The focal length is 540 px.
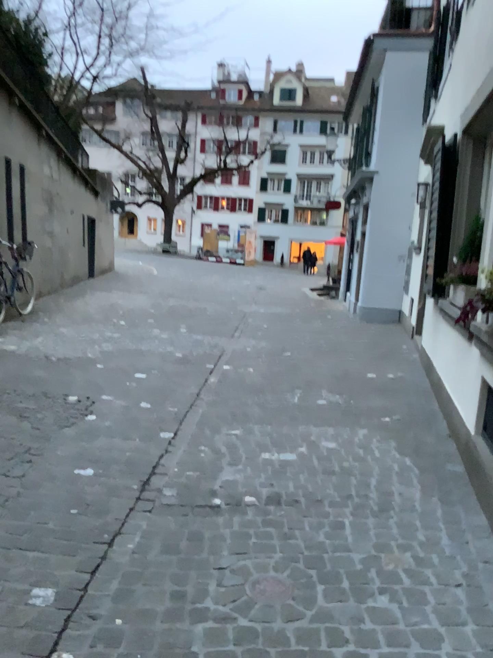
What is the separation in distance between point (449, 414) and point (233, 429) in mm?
1617

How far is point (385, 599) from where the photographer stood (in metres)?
1.97

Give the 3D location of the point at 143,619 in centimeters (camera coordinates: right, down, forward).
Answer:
(-35, 101, 185)

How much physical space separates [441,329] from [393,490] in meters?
2.24

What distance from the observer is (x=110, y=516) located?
2.54 meters

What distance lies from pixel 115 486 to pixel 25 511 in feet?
1.57

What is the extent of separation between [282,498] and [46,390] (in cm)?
247

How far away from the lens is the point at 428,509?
2.65 meters

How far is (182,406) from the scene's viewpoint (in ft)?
13.9

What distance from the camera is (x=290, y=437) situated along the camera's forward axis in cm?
366

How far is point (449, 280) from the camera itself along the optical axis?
4.47m

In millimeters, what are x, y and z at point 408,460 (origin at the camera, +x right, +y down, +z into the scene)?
(981, 833, 3279)

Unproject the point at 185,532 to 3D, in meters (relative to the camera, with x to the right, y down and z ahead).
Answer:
(-0.27, 0.94, 2.43)

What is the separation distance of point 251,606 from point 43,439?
77.5 inches

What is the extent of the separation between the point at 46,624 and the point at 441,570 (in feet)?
4.84

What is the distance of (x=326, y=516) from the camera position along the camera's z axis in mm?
2578

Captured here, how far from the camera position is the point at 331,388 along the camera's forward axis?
15.6ft

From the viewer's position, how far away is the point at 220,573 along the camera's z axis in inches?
83.6
